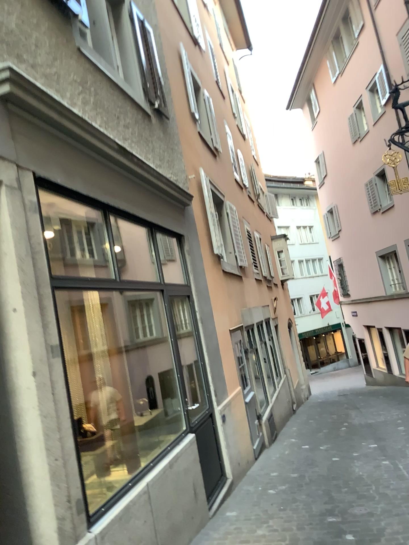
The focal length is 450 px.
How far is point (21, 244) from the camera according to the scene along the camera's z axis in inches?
103

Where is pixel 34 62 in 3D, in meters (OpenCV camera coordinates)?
(-1.19, -1.46, 3.15)

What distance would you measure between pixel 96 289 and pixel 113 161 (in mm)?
1325

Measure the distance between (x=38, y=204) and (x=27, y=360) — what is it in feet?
3.26

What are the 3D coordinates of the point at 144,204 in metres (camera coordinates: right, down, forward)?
(-0.62, -0.68, 4.66)

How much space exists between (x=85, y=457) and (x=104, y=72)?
11.1 ft

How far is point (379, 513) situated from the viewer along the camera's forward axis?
156 inches

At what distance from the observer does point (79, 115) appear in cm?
350

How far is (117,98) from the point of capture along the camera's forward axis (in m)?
4.44

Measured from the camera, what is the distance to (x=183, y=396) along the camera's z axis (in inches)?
185

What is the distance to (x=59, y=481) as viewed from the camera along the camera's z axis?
2508 mm

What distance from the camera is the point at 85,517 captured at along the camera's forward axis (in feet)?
8.77

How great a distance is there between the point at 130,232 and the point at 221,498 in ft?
9.90

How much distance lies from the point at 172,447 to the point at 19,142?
2.83 m

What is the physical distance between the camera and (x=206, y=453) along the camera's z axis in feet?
15.6

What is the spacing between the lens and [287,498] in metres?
4.60

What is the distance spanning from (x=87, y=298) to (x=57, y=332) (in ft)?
5.11

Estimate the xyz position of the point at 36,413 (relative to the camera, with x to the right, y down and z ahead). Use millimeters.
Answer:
(-924, 777, 2477)
